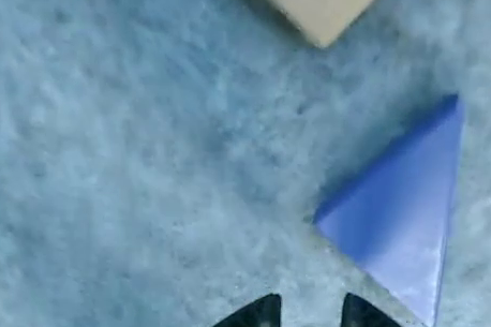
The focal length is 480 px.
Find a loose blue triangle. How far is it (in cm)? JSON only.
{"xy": [400, 214], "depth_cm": 12.3}
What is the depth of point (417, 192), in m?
0.119
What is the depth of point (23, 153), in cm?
13.1
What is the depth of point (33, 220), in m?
0.142
